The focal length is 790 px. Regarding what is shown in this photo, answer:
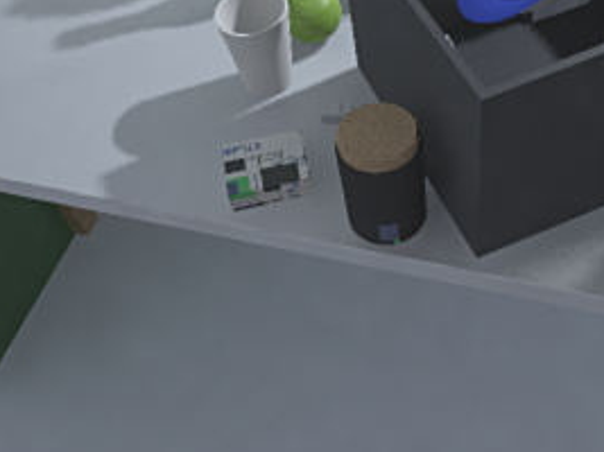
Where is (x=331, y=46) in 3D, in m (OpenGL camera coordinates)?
(0.036, 0.221, -0.957)

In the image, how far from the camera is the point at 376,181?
69.2 cm

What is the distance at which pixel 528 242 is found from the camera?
75.7 cm

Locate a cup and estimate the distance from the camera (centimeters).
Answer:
(259, 50), 85.1 centimeters

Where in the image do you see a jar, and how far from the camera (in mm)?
[383, 172], 688 mm

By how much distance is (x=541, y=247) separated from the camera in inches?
29.60

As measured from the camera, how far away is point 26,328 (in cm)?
185.2

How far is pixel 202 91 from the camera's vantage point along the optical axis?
3.106 feet

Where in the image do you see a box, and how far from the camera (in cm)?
[265, 170], 82.3 cm

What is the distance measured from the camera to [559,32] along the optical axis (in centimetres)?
90.6

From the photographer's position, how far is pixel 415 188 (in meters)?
0.72

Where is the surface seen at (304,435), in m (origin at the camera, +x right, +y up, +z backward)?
(0.006, -0.414, -1.603)

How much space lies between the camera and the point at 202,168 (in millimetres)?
876
